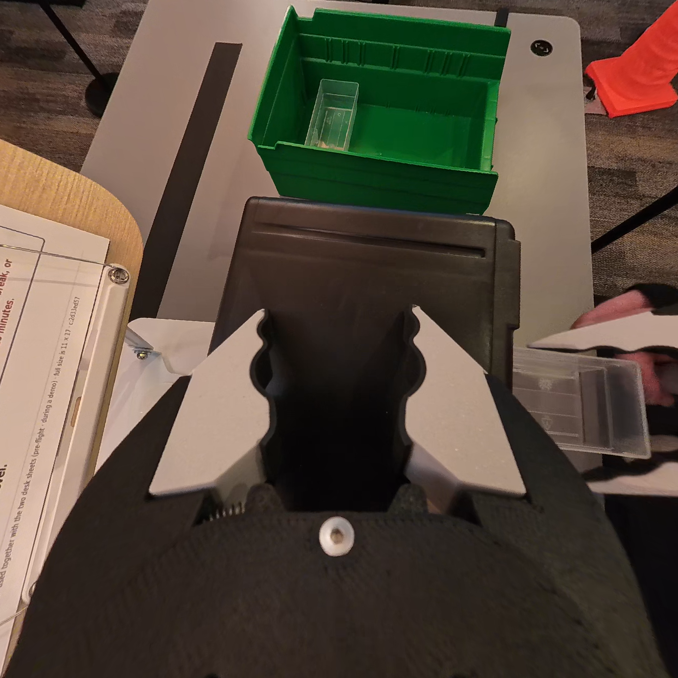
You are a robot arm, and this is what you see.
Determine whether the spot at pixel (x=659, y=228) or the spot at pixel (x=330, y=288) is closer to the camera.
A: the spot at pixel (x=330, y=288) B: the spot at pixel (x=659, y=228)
A

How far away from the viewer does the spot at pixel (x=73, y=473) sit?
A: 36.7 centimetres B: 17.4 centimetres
B

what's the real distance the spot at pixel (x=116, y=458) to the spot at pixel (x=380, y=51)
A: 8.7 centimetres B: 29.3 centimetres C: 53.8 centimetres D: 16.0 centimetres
C

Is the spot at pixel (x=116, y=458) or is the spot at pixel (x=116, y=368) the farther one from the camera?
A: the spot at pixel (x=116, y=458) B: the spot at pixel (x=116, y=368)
B

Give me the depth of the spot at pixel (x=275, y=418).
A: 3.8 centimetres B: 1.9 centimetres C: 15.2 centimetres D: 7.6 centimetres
D

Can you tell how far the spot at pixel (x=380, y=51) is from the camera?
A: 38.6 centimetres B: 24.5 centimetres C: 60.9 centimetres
A

